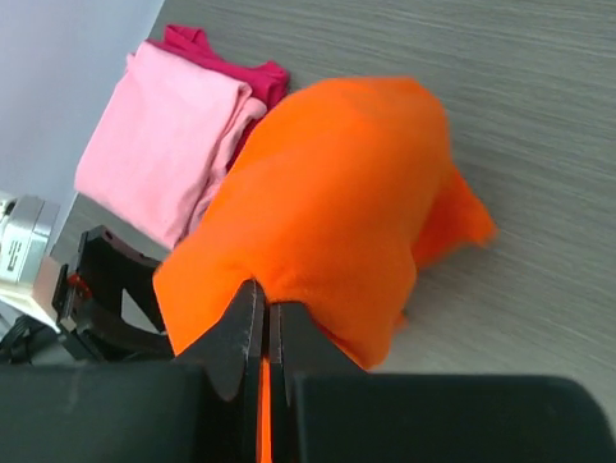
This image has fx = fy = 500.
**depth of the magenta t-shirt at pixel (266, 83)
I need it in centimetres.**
Along the camera's viewing axis, the magenta t-shirt at pixel (266, 83) is 52.2 centimetres out.

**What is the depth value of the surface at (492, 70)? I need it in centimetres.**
Along the camera's viewing axis, the surface at (492, 70) is 44.4 centimetres out.

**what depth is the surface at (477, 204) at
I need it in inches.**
The camera is separated from the surface at (477, 204) by 16.3 inches.

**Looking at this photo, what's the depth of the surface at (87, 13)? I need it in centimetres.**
The estimated depth of the surface at (87, 13) from the camera is 65.5 centimetres.

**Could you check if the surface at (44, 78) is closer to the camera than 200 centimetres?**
yes

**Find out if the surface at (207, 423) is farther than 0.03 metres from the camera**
yes

